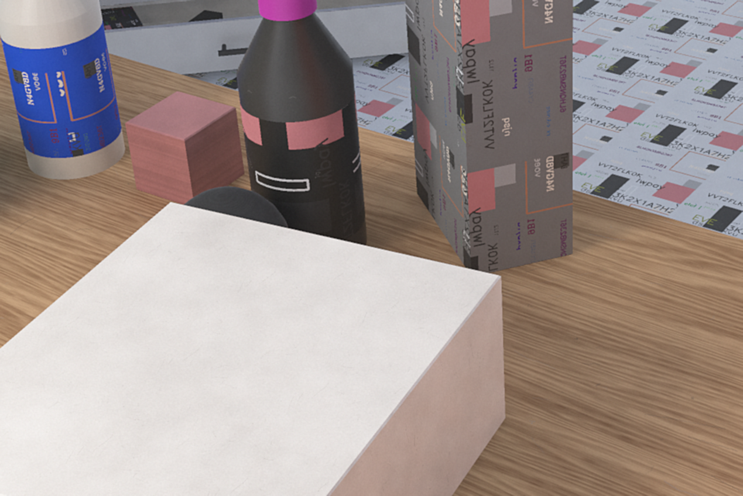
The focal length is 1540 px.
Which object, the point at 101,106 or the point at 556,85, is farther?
the point at 101,106

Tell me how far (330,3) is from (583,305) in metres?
2.264

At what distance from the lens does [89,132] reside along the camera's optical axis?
3.079 ft

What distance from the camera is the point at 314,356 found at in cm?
63.9

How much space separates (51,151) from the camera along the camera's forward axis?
3.087ft

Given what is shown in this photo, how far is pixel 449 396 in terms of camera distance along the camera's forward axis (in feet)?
2.146

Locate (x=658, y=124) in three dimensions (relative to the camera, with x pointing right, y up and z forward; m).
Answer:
(0.470, 0.203, 2.527)

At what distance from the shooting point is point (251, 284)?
68.8 centimetres

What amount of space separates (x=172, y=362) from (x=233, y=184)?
301mm

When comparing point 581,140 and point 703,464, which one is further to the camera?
point 581,140

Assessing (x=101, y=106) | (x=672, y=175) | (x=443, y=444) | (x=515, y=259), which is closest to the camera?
(x=443, y=444)

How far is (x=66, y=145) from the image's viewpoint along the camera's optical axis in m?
0.938

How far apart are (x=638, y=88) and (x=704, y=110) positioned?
0.437ft

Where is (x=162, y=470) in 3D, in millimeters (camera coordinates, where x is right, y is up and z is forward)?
(-79, -84, 584)

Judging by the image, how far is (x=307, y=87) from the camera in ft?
2.579

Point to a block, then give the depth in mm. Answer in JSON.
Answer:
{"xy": [185, 147], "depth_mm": 886}

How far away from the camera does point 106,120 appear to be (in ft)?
3.101

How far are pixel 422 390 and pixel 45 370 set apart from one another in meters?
0.158
